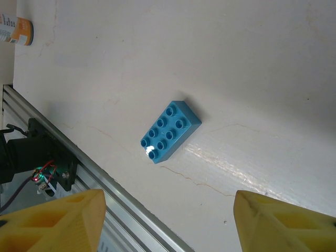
Only counting the approach direction, the blue brick at [170, 132] is forward of the fingertip plane by 104 mm.
